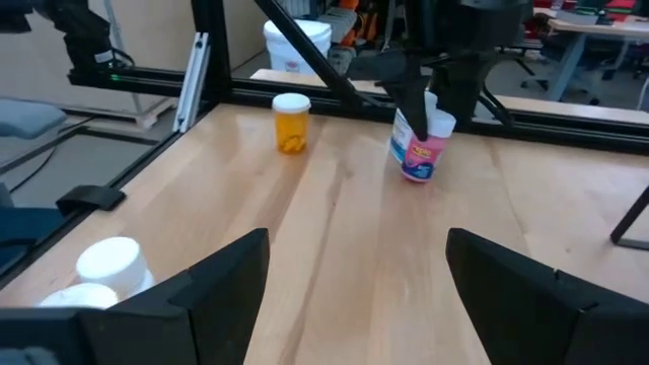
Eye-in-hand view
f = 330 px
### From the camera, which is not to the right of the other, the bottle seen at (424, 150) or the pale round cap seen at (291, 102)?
the pale round cap

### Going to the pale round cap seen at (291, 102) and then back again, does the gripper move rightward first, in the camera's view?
no

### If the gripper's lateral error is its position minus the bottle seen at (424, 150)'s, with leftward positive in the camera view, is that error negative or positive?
positive

